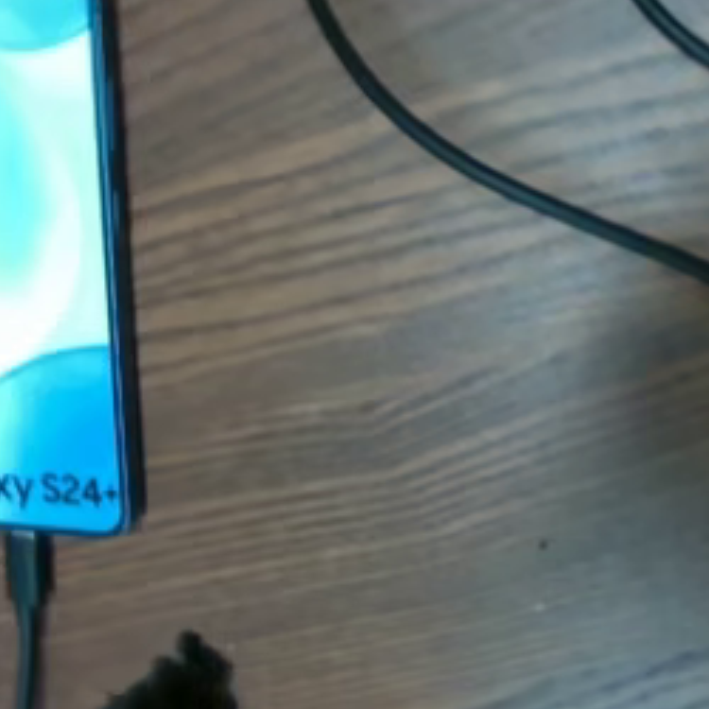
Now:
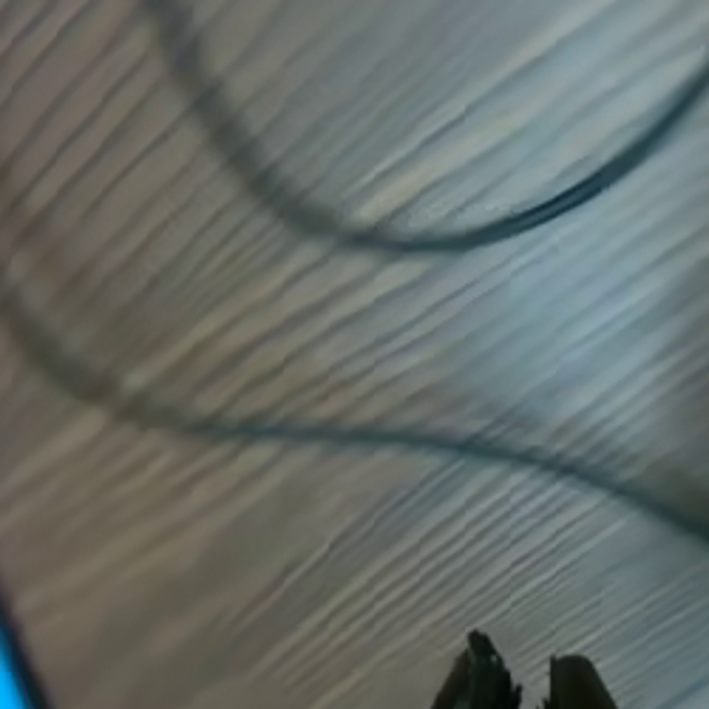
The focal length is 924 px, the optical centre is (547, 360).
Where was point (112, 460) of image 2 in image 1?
[322, 197]
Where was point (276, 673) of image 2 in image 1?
[418, 479]
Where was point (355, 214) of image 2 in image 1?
out of view
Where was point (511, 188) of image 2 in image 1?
out of view
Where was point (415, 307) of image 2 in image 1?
out of view
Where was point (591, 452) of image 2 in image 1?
out of view
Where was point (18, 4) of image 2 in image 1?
out of view
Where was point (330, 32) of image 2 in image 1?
out of view
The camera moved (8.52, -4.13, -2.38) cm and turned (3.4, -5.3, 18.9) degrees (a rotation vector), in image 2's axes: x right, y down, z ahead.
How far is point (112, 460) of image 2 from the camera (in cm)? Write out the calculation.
In image 1: (322, 197)
Lens distortion: small
With the camera's turn undone = (322, 197) rotated by (-3.4, 5.3, -18.9) degrees = (380, 320)
Parallax in x = 380 - 112 = 268 px
Pixels from centre = 380 - 547 = -167 px
Depth = (focal length * move right - pixels from centre * move ahead) / parallax = (924 * 8.52 - (-167) * (-2.38)) / 268 = (7872.48 - 397.46) / 268 = 7475.02 / 268 = 27.9 cm
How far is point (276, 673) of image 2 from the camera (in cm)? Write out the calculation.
In image 1: (418, 479)
Lens distortion: small
With the camera's turn undone = (418, 479) rotated by (-3.4, 5.3, -18.9) degrees = (556, 555)
Parallax in x = 556 - 276 = 280 px
Pixels from centre = 556 - 547 = 9 px
Depth = (focal length * move right - pixels from centre * move ahead) / parallax = (924 * 8.52 - 9 * (-2.38)) / 280 = (7872.48 - (-21.42)) / 280 = 7893.9 / 280 = 28.2 cm
